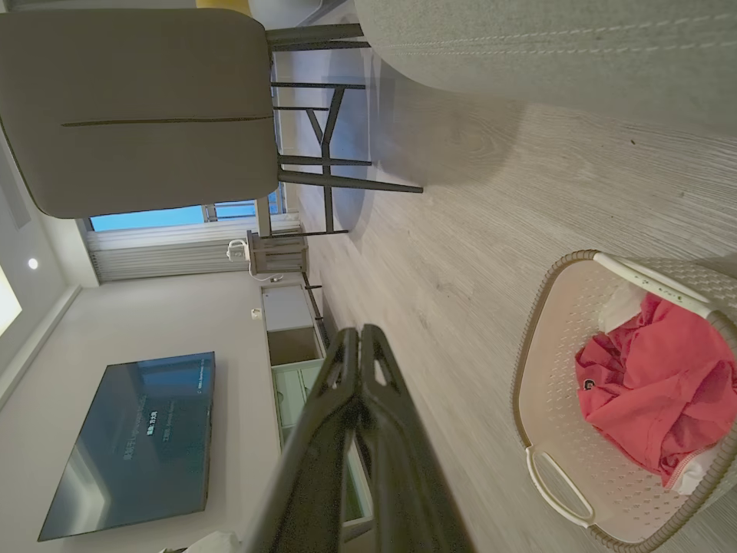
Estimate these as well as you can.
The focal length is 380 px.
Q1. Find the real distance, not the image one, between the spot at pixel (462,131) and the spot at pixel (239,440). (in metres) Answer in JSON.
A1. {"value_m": 2.01}

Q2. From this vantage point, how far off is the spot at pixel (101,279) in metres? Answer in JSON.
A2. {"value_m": 3.49}

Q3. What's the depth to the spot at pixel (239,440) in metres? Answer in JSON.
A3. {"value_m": 2.12}

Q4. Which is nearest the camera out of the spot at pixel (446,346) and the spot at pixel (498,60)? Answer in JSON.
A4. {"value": "spot at pixel (498,60)"}

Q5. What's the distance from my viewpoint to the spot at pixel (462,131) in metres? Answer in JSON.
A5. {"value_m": 0.87}

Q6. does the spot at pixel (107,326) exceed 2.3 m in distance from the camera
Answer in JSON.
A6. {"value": true}

